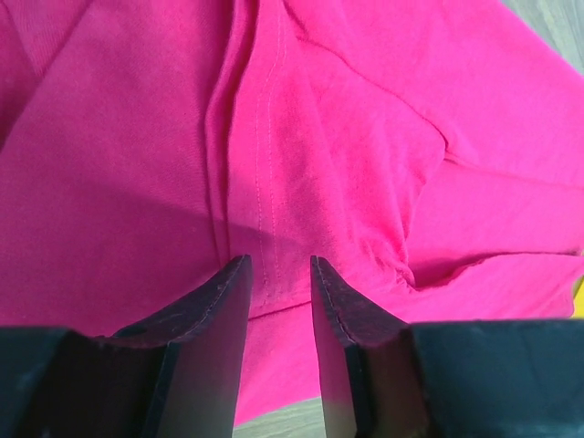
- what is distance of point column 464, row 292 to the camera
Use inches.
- 11.7 in
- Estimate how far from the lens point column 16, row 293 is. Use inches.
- 4.5 in
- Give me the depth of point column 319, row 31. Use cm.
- 14.8 cm
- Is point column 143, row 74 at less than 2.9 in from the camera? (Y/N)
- N
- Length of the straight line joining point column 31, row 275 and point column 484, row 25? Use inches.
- 10.2 in
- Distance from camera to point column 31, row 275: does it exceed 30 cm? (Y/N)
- N
